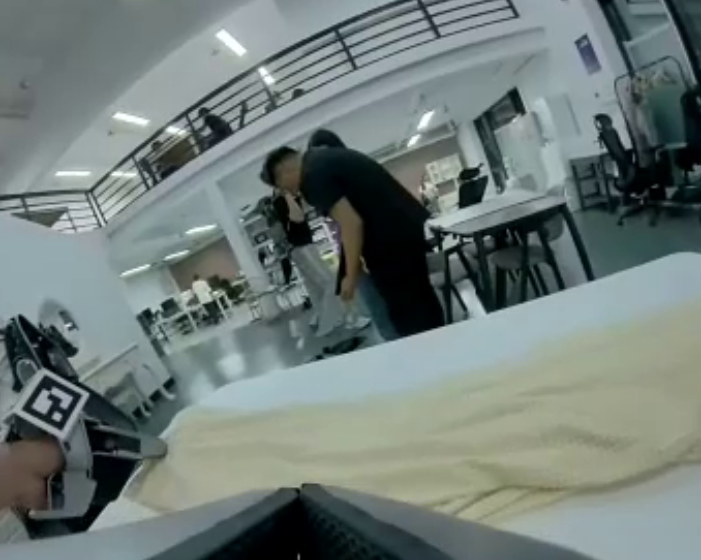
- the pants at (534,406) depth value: 0.34 metres
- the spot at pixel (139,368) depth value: 2.93 metres
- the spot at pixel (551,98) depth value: 3.99 metres
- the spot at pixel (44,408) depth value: 0.21 metres
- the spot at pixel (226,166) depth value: 4.55 metres
